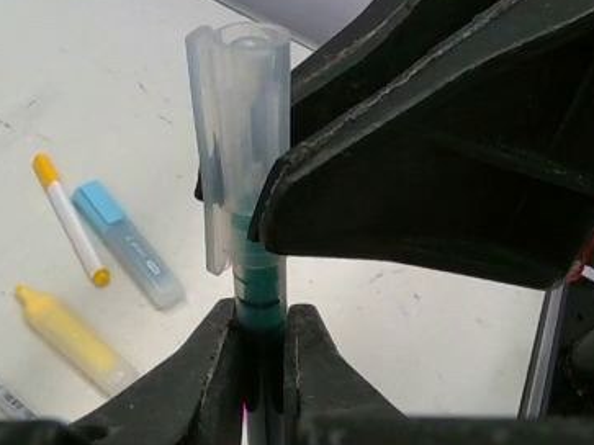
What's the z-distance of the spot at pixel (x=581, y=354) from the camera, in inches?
Approx. 19 in
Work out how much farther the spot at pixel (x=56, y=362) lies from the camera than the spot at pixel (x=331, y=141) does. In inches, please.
Approx. 12 in
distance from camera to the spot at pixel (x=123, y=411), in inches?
Approx. 3 in
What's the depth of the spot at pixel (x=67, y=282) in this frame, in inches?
Approx. 18 in
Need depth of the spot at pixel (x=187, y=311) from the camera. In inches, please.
Approx. 18 in
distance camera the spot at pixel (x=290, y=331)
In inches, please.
Approx. 5 in
